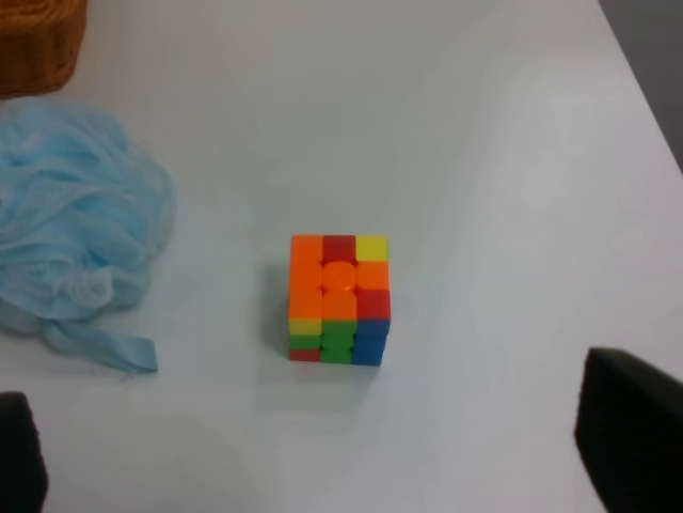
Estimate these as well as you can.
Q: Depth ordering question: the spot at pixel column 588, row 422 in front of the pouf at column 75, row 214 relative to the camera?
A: yep
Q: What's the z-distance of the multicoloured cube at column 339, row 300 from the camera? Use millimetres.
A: I'd estimate 299 mm.
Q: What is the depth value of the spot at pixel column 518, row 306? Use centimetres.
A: Close to 36.0 cm.
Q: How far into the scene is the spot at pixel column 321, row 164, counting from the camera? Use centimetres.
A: Its depth is about 41.2 cm.
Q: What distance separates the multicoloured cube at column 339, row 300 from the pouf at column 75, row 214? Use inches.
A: Approximately 5.5 in.
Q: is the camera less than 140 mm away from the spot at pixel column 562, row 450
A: nope
